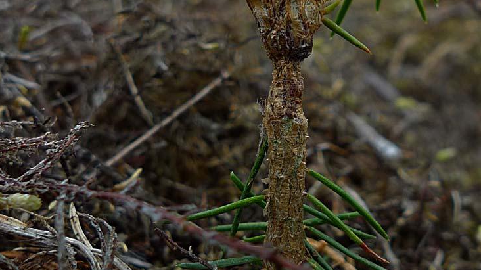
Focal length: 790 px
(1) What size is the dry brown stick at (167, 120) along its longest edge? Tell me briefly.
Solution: around 3.0 cm
